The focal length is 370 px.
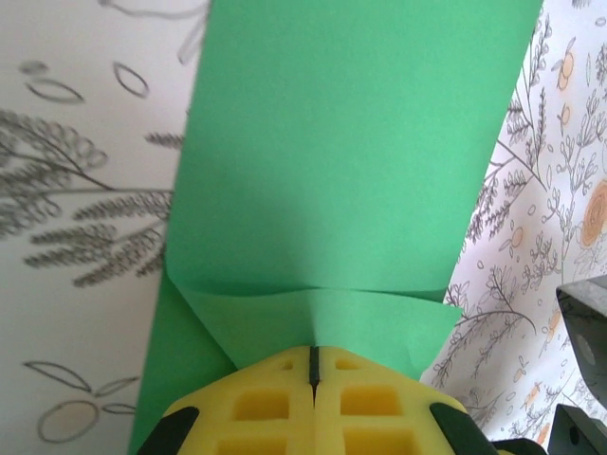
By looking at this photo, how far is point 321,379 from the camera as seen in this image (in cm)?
7.2

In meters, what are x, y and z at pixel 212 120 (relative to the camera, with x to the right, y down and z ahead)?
(-0.017, -0.019, 0.066)

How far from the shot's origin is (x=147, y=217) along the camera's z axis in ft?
0.207

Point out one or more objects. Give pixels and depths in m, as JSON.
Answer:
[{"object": "paper", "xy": [351, 161], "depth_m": 0.088}, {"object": "counter", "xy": [85, 142], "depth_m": 0.055}]

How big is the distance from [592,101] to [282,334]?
0.583ft

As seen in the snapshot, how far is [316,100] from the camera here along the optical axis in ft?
0.255

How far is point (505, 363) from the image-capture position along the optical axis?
0.595ft

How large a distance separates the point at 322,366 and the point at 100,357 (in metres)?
0.042

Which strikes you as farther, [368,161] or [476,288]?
[476,288]

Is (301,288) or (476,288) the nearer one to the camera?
(301,288)

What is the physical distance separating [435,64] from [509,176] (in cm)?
6.2

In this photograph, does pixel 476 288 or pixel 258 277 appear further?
pixel 476 288

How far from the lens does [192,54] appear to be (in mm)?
61

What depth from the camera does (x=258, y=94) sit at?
0.070m

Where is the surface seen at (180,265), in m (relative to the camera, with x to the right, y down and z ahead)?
(-0.024, 0.007, 0.069)

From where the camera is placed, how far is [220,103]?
0.066 metres

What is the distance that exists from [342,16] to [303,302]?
0.064 m

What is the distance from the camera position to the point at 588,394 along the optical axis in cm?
32.0
